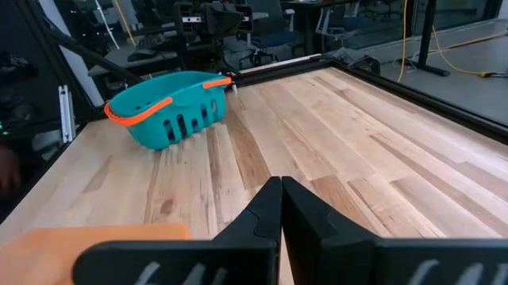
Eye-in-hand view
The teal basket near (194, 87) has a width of 0.215 meters.
